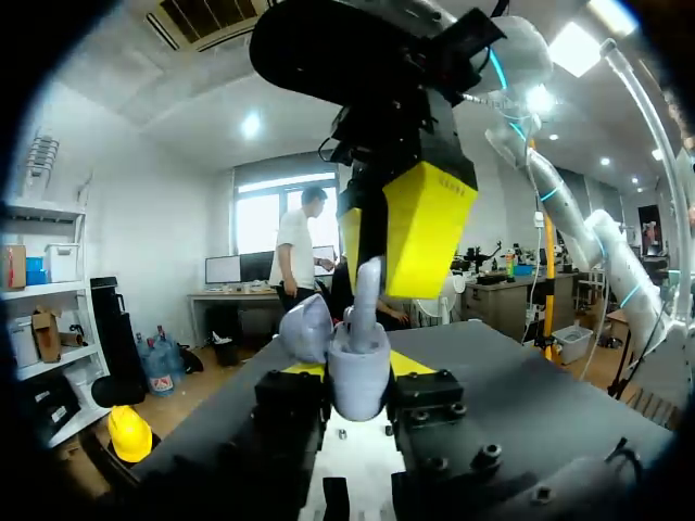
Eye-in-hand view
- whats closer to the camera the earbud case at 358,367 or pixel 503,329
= earbud case at 358,367
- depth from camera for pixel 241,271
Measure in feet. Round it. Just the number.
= 8
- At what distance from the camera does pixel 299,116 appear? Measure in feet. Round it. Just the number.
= 7
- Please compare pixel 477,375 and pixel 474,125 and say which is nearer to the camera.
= pixel 477,375
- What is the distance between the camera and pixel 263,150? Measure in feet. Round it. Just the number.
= 8
